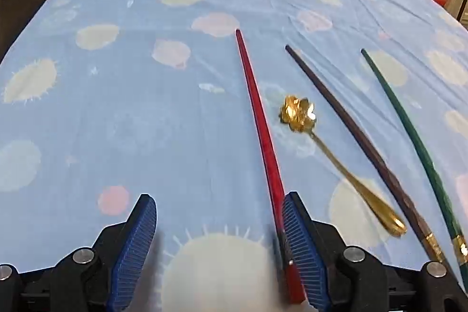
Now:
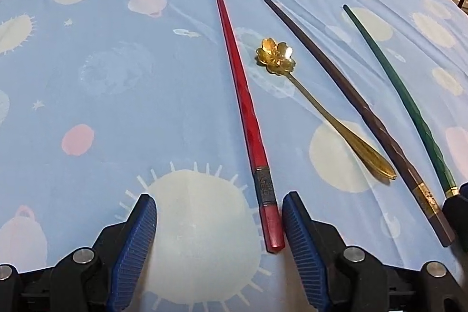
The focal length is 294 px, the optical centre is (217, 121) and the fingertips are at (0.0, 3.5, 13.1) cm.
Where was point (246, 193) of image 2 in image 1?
[271, 252]
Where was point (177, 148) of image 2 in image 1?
[207, 211]
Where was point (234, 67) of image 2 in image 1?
[259, 124]
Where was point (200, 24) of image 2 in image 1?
[224, 78]
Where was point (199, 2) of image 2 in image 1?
[222, 51]
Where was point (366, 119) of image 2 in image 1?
[381, 173]
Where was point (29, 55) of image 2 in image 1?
[56, 105]
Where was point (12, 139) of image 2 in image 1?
[46, 194]
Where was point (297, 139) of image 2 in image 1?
[318, 198]
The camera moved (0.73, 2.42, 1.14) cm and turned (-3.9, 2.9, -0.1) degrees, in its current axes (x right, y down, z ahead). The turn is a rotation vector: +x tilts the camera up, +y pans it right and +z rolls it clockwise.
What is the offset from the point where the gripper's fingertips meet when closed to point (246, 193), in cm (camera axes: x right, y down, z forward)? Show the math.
Match in image 1: (271, 252)
Lens distortion: too large to triangulate
Depth ≈ 13.2 cm
Right of the camera = (x - centre x) * depth / focal length = (246 - 217) * 13.2 / 294 = 1.3 cm
Down from the camera = (y - centre y) * depth / focal length = (193 - 121) * 13.2 / 294 = 3.2 cm
Offset = (right, down, depth) - fingertips = (1.3, 3.2, 13.2) - (0.0, 3.5, 13.1) = (1.3, -0.3, 0.1) cm
Between the fingers? yes
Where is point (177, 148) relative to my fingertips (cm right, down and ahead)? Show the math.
Match in image 1: (207, 211)
Lens distortion: small
Without the rotation = (207, 211) rotated by (3.9, -2.9, 0.1) degrees = (192, 190)
Parallax in y = 190 - 148 = 42 px
Pixels from centre = 190 - 121 = 69 px
Depth = (focal length * move down - pixels from centre * move ahead) / parallax = (294 * 2.42 - 69 * 1.14) / 42 = (711.48 - 78.66) / 42 = 632.82 / 42 = 15.1 cm
Right of the camera = (x - centre x) * depth / focal length = (177 - 217) * 15.1 / 294 = -2.1 cm
Down from the camera = (y - centre y) * depth / focal length = (148 - 121) * 15.1 / 294 = 1.4 cm
Offset = (right, down, depth) - fingertips = (-2.1, 1.4, 15.1) - (0.0, 3.5, 13.1) = (-2.1, -2.1, 2.0) cm
Between the fingers? no
